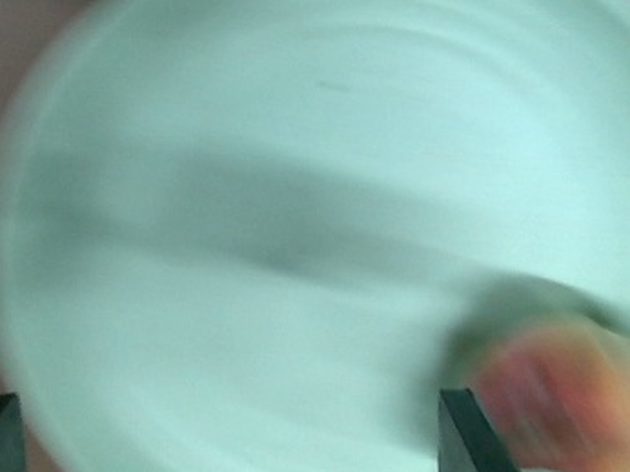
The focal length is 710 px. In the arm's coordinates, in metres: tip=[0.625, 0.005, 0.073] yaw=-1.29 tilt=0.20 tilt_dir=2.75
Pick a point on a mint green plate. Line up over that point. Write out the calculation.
Mint green plate: at (332, 141)
Spot straight below the gripper: (266, 282)
Gap right in the image ≈ 0.021 m
Gap up in the image ≈ 0.046 m
Image right, in the arm's axes = (cos(yaw), sin(yaw)) = (cos(-1.29), sin(-1.29)) = (0.277, -0.961)
Image up, in the arm's axes = (-sin(yaw), cos(yaw)) = (0.961, 0.277)
Move = gap right × image right + gap up × image up = 0.021 × (0.277, -0.961) + 0.046 × (0.961, 0.277) = (0.050, -0.007) m
Goal = tip + move = (0.625, 0.005) + (0.050, -0.007) = (0.675, -0.002) m
Length of the move = √(0.050² + (-0.007)²) = 0.050 m
Lined up before the move (within 0.02 m)? 0.050 ≥ 0.02, so no
